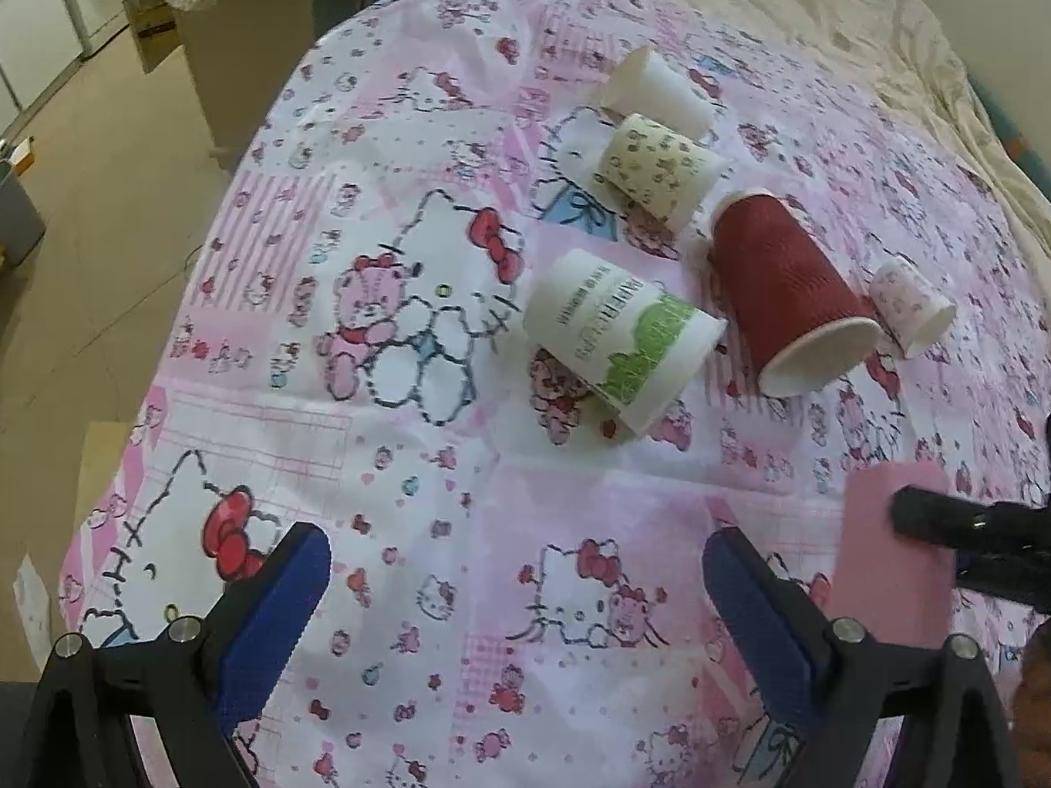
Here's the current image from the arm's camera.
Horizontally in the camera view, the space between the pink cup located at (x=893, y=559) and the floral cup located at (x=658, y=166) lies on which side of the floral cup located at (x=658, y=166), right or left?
right

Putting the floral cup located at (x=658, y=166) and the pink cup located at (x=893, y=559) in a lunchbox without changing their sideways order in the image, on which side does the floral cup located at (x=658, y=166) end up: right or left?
left

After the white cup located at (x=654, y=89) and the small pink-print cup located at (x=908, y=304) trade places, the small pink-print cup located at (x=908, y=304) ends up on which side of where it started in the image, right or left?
left

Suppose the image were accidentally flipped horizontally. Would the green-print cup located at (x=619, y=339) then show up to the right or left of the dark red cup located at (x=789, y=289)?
right

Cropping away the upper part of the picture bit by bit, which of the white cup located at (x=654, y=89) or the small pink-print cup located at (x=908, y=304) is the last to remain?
the small pink-print cup

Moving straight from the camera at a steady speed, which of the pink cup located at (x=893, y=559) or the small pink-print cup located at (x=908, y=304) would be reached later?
the small pink-print cup

